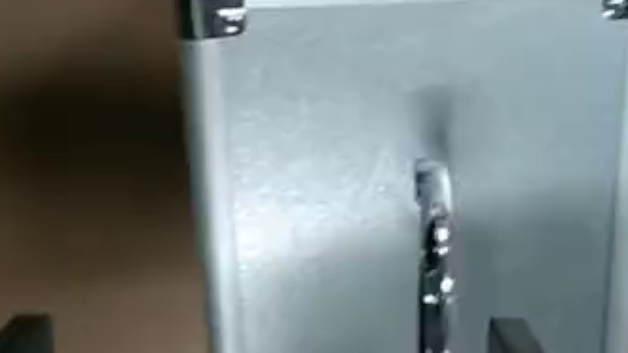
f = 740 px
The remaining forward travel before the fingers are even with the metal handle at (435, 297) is 7.9cm.
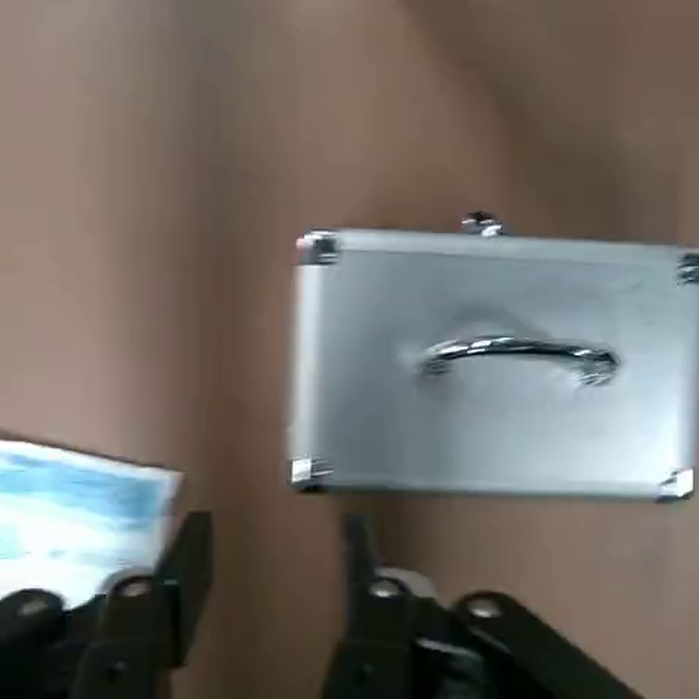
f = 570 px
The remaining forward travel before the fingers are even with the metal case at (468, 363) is 18.6cm.
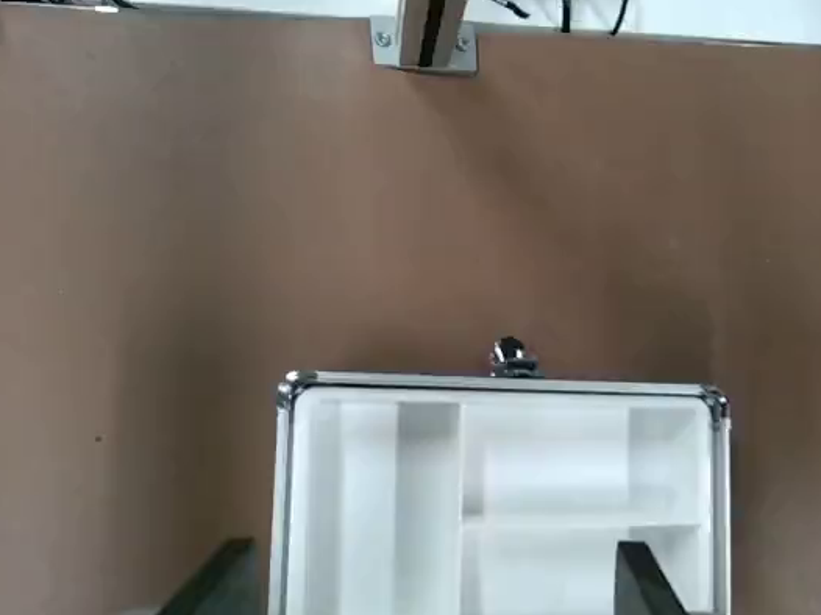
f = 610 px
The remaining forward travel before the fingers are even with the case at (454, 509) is 18.1cm.
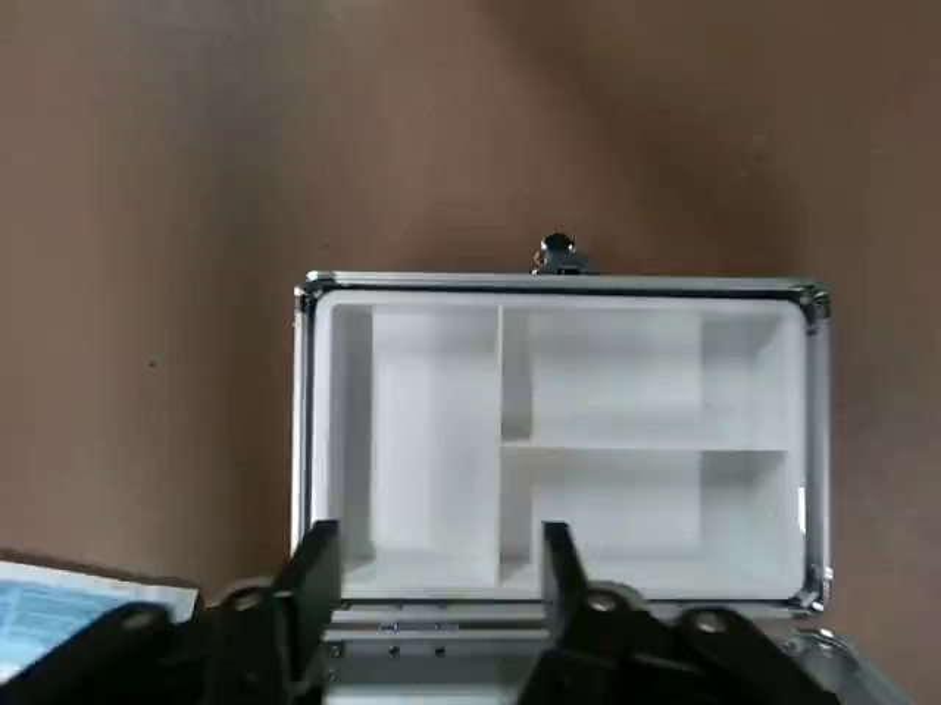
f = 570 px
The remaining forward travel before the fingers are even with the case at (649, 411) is 14.9cm.
